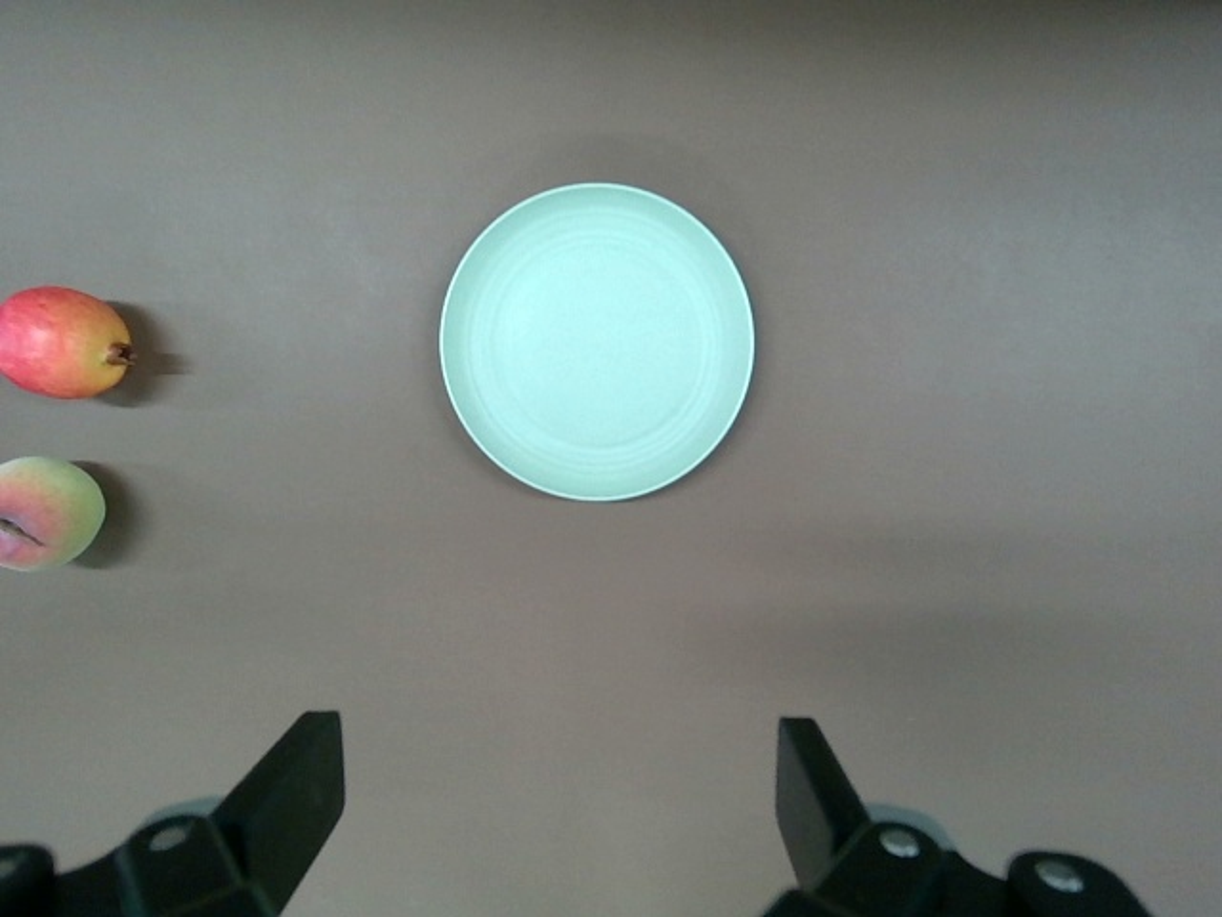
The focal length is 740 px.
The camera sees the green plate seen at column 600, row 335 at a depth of five hundred fifty millimetres.
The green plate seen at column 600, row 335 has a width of two hundred twenty-seven millimetres.
